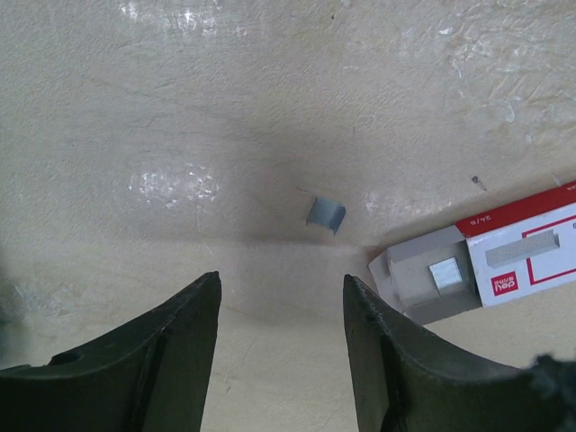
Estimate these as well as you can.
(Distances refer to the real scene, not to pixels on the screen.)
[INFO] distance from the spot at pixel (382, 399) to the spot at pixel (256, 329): 0.117 meters
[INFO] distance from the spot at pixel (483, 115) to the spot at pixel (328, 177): 0.062 meters
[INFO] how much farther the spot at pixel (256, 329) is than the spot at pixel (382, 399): 0.111 meters
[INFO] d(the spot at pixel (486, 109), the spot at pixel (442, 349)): 0.101 meters
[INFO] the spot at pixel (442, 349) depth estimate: 0.078 meters
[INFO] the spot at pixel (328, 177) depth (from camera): 0.154 meters
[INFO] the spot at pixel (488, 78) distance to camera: 0.136 meters
